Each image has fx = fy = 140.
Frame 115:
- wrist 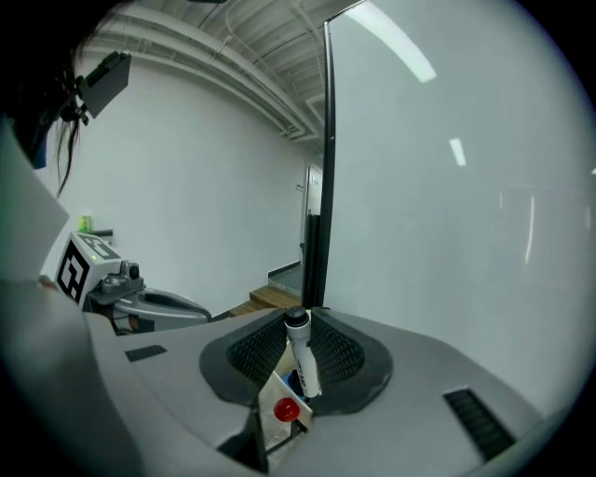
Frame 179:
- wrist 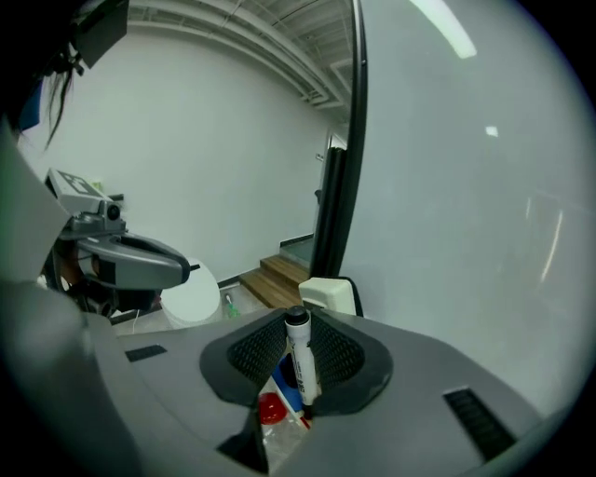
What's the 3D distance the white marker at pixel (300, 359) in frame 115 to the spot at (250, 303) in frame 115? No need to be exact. 188 cm
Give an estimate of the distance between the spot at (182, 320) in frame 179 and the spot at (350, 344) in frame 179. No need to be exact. 95 cm
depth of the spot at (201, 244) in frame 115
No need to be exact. 120 cm
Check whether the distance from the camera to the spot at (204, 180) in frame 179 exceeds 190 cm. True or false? false
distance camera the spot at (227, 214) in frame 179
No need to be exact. 134 cm
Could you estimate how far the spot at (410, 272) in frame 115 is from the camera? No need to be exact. 12 cm
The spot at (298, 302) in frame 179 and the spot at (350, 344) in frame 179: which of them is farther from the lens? the spot at (298, 302) in frame 179
